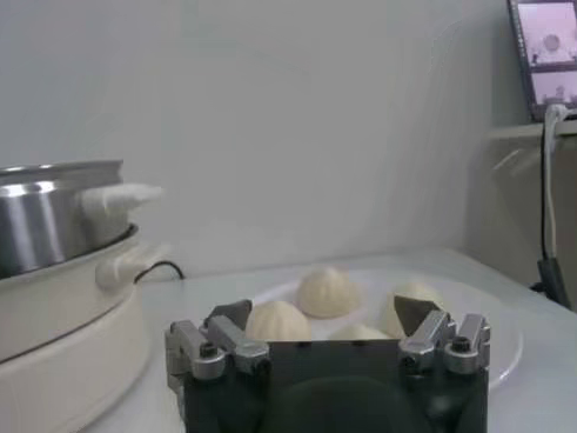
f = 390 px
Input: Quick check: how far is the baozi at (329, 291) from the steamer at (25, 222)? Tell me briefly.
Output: Straight line: 33.4 centimetres.
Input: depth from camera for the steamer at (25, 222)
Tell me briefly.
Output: Looks like 30.6 centimetres.
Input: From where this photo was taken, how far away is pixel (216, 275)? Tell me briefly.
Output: 74.9 centimetres or so.
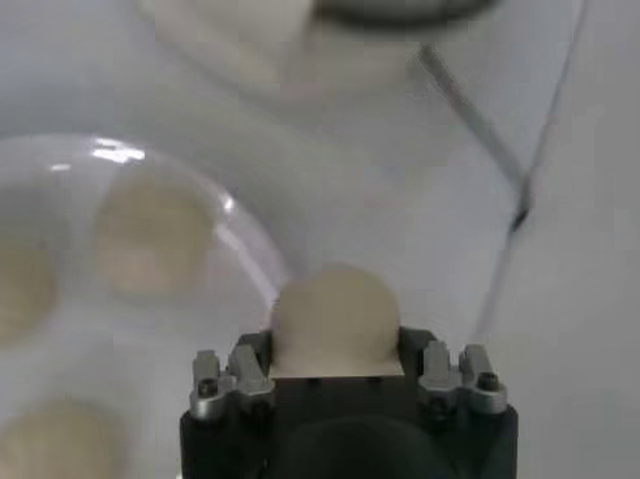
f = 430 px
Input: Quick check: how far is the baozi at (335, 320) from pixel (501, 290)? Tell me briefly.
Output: Straight line: 29.8 centimetres.
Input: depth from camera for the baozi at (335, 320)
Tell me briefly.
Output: Looks like 22.9 centimetres.
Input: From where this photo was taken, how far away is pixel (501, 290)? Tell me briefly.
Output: 46.0 centimetres or so.
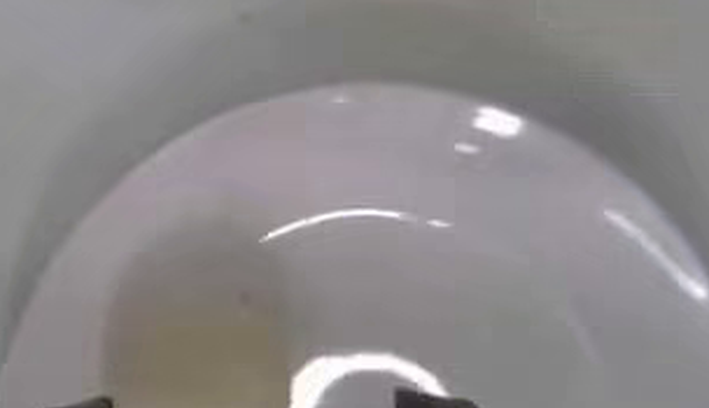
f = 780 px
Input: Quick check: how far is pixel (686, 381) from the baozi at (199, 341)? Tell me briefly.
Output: Straight line: 20.9 centimetres.
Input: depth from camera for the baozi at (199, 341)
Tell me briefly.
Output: Looks like 31.7 centimetres.
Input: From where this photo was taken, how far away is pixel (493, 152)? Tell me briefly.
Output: 34.1 centimetres or so.
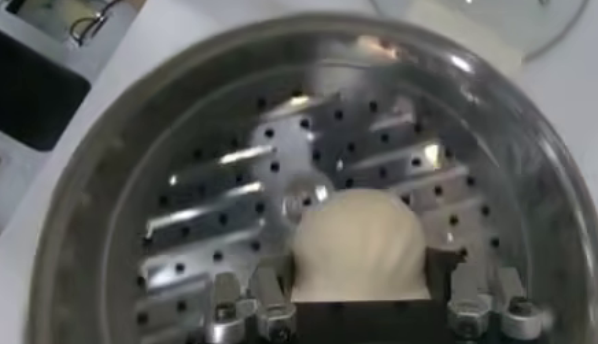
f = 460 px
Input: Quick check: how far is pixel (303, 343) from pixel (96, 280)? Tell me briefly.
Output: Straight line: 17.4 centimetres.
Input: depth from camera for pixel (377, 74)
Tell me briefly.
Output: Looks like 29.3 centimetres.
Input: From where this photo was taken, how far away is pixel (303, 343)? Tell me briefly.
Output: 14.6 centimetres or so.
